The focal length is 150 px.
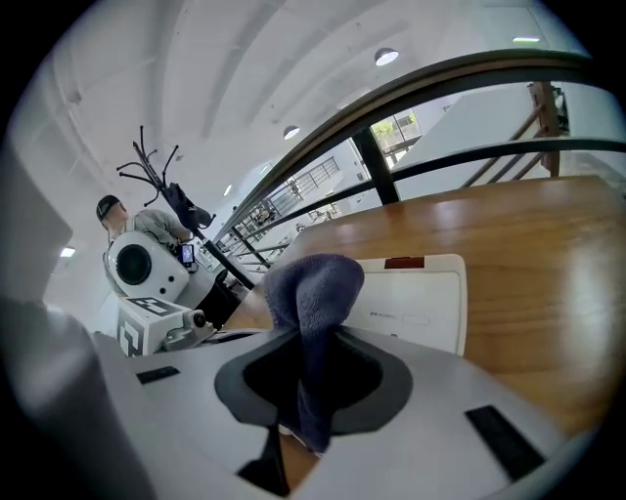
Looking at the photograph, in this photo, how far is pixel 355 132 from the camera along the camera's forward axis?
1.116 feet

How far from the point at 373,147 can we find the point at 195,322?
540 mm

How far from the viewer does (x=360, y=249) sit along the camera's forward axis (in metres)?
0.31

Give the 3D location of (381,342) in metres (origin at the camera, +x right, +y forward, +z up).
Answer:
(0.037, 0.072, -0.049)

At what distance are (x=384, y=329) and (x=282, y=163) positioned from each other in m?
0.63

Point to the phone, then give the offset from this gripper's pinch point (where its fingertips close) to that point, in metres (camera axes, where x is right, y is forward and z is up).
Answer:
(416,299), offset (0.093, 0.002, 0.015)

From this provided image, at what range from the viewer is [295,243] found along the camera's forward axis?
0.57 metres

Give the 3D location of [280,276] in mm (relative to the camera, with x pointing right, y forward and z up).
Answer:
(-28, 118, -18)

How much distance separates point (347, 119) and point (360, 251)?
1.191ft

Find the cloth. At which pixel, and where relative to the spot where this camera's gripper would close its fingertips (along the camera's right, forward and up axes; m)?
(314, 292), offset (0.007, -0.005, 0.027)

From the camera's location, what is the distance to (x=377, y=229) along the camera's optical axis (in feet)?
1.10

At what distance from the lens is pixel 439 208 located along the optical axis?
25.3 centimetres

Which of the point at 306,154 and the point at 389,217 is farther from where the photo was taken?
the point at 306,154

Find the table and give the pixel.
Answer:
(548,255)

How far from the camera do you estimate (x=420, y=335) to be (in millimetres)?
89

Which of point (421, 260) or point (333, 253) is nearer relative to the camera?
point (421, 260)

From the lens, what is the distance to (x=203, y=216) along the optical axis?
73.2 cm

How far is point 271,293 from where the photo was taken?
0.384 ft

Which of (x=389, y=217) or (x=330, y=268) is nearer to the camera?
(x=330, y=268)

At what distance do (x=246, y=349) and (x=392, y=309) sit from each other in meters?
0.12
